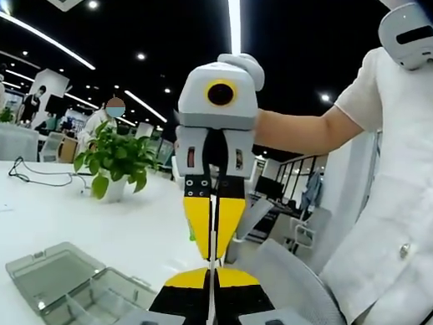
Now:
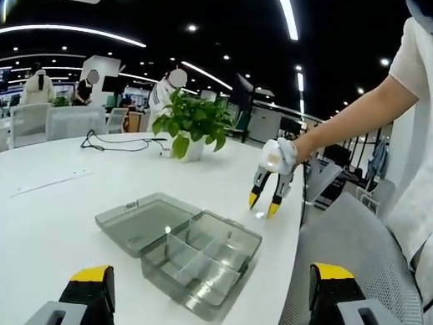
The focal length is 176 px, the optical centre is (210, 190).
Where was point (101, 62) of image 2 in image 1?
[51, 78]
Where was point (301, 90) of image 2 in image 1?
hidden
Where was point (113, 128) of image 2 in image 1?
[48, 154]
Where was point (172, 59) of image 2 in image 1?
[116, 86]
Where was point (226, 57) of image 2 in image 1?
[166, 90]
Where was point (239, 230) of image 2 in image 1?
[144, 290]
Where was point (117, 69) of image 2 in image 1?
[64, 89]
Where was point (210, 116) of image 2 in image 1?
[131, 156]
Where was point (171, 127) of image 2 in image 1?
[92, 165]
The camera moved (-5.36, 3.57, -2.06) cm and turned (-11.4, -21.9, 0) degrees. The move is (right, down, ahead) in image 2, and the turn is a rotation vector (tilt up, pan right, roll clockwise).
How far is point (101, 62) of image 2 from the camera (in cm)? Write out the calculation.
In image 1: (51, 78)
Lens distortion: too large to triangulate
Estimated depth ≈ 343.0 cm
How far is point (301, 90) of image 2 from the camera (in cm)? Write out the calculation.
In image 1: hidden, so can't triangulate
Estimated depth ≈ 416.6 cm
